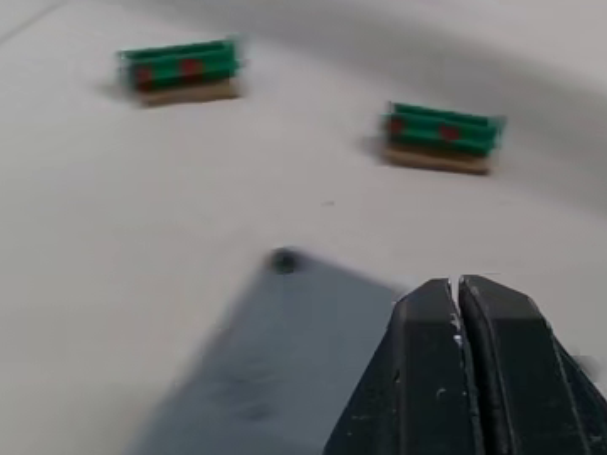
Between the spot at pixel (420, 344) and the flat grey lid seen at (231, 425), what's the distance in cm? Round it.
My estimate is 8cm.
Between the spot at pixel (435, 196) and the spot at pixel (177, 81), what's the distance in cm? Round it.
My estimate is 11cm.
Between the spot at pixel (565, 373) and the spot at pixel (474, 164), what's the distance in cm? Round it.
My estimate is 21cm.
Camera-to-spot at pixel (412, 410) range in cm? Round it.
Depth: 6cm.
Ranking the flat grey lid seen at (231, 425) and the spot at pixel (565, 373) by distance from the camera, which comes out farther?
The more distant is the flat grey lid seen at (231, 425).
